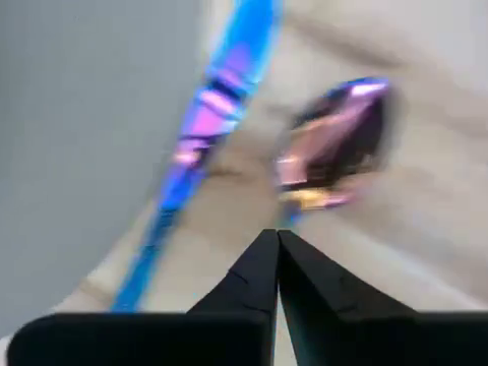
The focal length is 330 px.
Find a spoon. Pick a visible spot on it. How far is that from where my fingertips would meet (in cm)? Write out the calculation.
Where the fingertips would meet: at (276, 240), depth ≈ 10.9 cm
Spoon: at (330, 157), depth ≈ 15.9 cm
Ahead = object depth - fingertip depth = 15.9 - 10.9 = 5.0 cm
Right of the fingertips ≈ 3.1 cm
Down from the fingertips ≈ -3.2 cm
Straight-line distance = √(ahead² + right² + down²) = √(5.0² + 3.1² + (-3.2)²) = 6.7 cm
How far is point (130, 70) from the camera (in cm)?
15.3
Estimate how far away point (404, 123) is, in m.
0.160
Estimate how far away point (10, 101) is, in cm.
15.2
